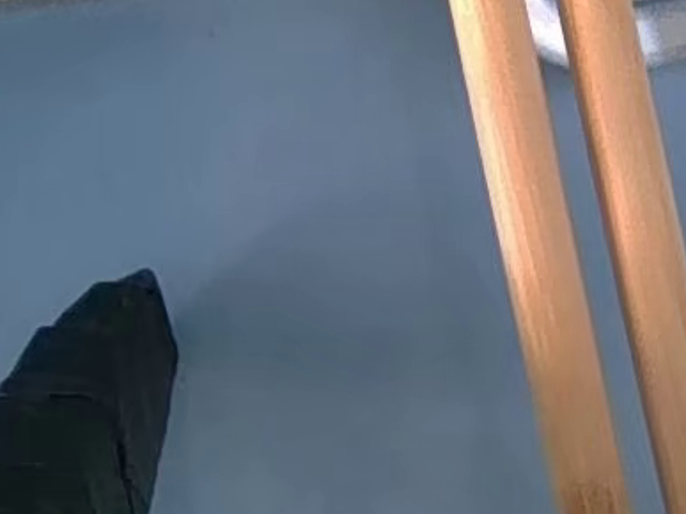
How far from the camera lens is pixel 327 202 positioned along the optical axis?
0.441 ft

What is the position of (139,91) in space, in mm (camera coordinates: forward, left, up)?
(135, 22, 18)

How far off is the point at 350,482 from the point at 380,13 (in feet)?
0.178

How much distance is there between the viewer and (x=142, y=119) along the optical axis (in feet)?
0.441

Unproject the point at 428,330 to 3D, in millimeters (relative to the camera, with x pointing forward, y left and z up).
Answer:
(133, -10, -9)

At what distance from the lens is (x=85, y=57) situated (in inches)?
5.27

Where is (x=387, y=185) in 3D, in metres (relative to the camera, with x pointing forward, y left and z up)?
(0.135, -0.005, 0.008)

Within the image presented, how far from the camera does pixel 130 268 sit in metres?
0.132

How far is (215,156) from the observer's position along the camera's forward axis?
0.134 m

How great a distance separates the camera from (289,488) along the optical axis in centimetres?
13.0

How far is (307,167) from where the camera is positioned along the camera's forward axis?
13.5 cm

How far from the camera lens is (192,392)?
0.131 m

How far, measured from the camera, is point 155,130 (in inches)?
5.29
